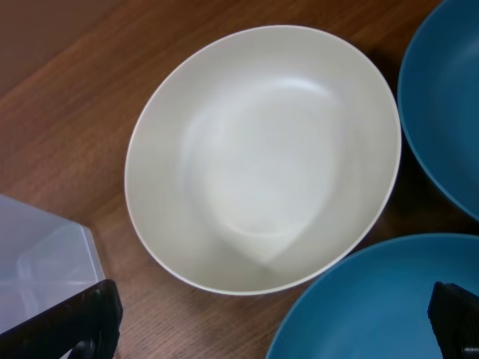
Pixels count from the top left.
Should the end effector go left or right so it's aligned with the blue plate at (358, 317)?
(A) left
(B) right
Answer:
(B) right
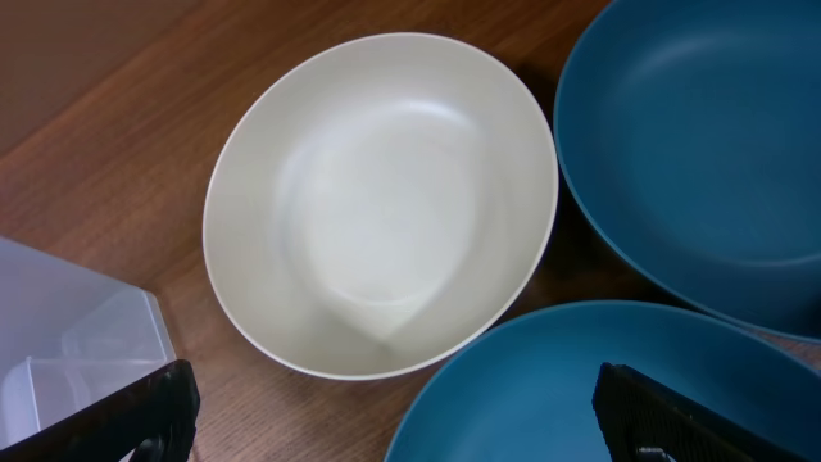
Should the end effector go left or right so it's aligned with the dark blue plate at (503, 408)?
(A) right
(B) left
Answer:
(A) right
